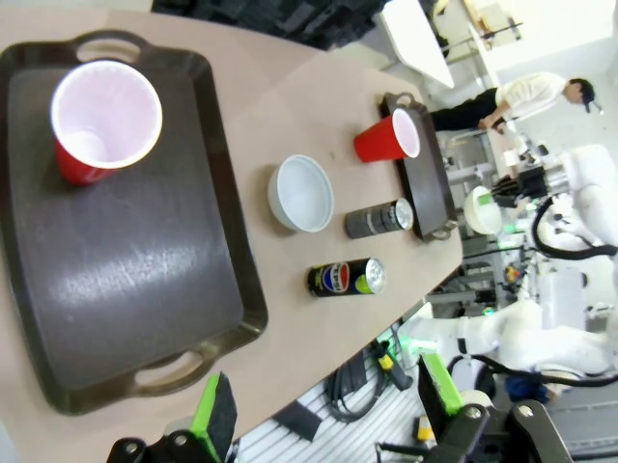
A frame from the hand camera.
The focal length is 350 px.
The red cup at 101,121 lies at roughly 29.9 centimetres from the camera.
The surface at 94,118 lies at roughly 29.3 centimetres from the camera.
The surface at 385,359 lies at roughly 84.7 centimetres from the camera.
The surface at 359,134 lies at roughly 72.3 centimetres from the camera.
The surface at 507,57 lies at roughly 272.3 centimetres from the camera.
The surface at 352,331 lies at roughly 59.7 centimetres from the camera.
